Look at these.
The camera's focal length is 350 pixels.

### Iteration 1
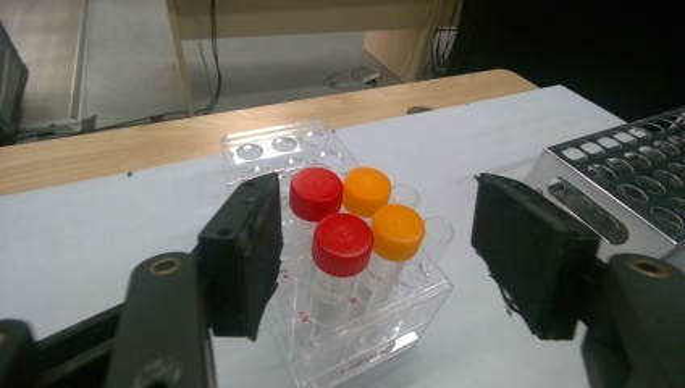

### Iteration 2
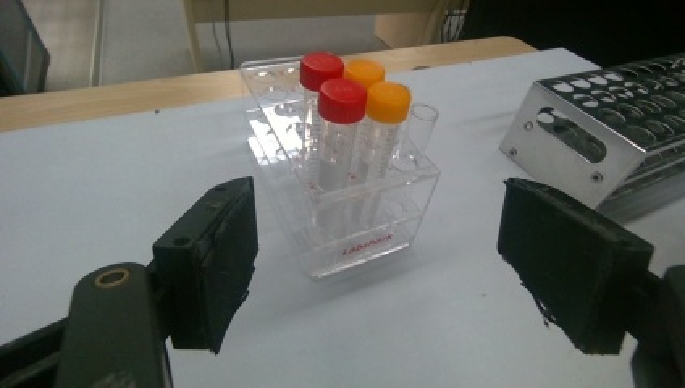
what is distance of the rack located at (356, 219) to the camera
20.4 centimeters
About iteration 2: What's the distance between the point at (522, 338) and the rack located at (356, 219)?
12.6 centimeters
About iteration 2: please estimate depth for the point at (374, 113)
16.3 centimeters
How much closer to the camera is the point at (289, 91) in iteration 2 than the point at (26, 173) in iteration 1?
6.6 centimeters
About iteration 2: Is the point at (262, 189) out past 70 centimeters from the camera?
no
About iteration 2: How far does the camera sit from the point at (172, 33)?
205.0 centimeters
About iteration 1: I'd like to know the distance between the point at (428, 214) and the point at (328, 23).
143.7 centimeters
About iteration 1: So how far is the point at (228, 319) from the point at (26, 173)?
36.2 centimeters
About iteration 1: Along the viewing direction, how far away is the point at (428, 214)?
31.0 centimeters
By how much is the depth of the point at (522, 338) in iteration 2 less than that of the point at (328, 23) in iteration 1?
130.9 centimeters
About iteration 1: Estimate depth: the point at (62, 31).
199.8 centimeters
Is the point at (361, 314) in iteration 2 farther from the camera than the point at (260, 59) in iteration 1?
no
